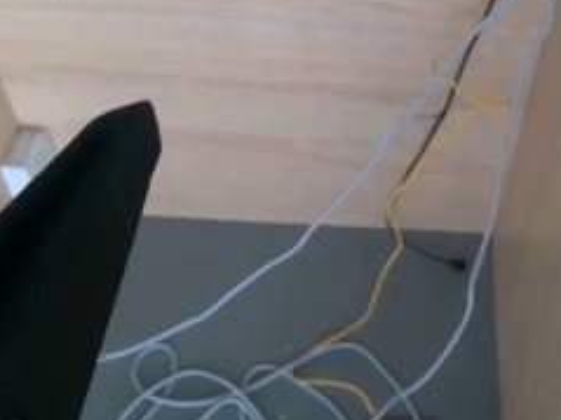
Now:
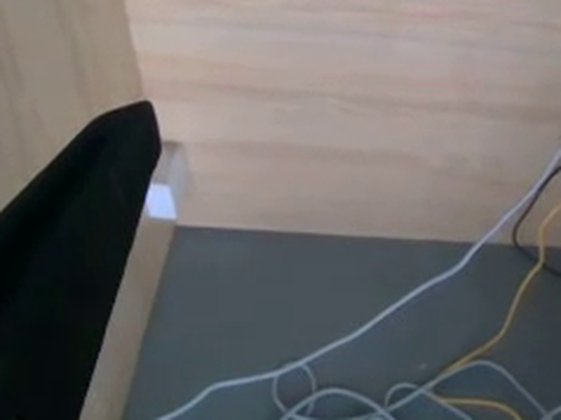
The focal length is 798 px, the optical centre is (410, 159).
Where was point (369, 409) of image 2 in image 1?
[226, 390]
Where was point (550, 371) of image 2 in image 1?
[414, 354]
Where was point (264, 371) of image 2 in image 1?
[116, 351]
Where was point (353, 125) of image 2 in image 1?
[210, 108]
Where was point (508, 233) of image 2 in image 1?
[378, 216]
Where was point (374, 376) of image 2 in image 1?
[235, 357]
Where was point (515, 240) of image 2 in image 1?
[388, 223]
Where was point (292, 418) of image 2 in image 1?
[147, 399]
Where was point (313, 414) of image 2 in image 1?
[169, 395]
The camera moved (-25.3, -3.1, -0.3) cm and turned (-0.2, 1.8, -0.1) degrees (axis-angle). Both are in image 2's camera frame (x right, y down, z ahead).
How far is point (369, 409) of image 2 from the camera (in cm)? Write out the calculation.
Match in image 1: (226, 390)
Lens distortion: small
Without the rotation = (226, 390) rotated by (0.2, -1.8, 0.1) degrees = (199, 388)
Shift in x = 199 − 369 = -170 px
Pixels from centre = 199 − 410 = -211 px
Depth = (focal length × move right − pixels from centre × move ahead) / shift = (798 × (-25.3) − (-211) × (-0.3)) / (-170) = (-20189.4 − 63.3) / (-170) = -20252.7 / (-170) = 119.1 cm
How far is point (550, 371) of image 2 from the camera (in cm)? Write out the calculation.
Match in image 1: (414, 354)
Lens distortion: small
Without the rotation = (414, 354) rotated by (0.2, -1.8, 0.1) degrees = (389, 351)
Shift in x = 389 − 550 = -161 px
Pixels from centre = 389 − 410 = -21 px
Depth = (focal length × move right − pixels from centre × move ahead) / shift = (798 × (-25.3) − (-21) × (-0.3)) / (-161) = (-20189.4 − 6.3) / (-161) = -20195.7 / (-161) = 125.4 cm
